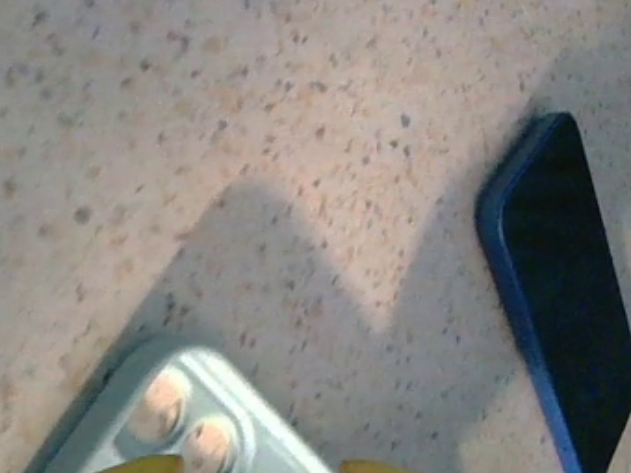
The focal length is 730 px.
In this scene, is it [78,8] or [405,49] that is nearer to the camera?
[78,8]

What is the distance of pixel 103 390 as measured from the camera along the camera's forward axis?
0.446 ft

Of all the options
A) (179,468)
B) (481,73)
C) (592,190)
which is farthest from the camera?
(592,190)

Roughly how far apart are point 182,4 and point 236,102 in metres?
0.025

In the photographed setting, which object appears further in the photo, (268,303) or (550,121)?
(550,121)

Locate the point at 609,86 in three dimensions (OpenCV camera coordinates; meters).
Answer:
(0.132, -0.068, 0.337)

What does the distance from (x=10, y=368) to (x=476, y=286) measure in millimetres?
162

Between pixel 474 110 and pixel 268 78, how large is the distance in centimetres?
9.7

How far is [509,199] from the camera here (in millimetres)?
242

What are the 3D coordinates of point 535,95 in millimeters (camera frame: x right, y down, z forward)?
(82, -53, 279)

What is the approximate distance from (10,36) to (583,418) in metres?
0.254

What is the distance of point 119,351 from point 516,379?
6.71 inches

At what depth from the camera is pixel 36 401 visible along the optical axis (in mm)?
126

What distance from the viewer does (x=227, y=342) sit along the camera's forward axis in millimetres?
161

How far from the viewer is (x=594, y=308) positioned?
0.296m

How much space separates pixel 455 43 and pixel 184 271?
5.12 inches

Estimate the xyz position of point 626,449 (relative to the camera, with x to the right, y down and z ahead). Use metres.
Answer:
(0.144, 0.100, 0.350)

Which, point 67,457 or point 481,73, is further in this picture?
point 481,73

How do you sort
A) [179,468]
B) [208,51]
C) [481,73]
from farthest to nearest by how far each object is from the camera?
[481,73]
[208,51]
[179,468]

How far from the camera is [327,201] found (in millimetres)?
187

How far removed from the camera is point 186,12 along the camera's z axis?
15.2 cm

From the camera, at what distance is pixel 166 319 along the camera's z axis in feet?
0.486

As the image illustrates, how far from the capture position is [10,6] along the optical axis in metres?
0.122
